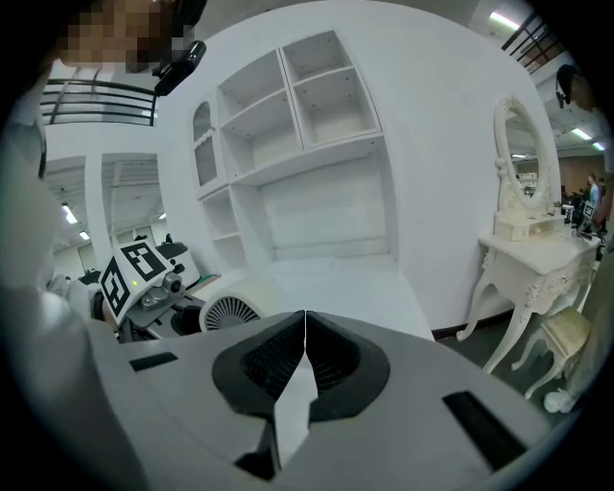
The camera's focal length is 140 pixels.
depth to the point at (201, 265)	54.3 inches
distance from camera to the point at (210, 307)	4.5 inches
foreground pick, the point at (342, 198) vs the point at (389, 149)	The point at (389, 149)
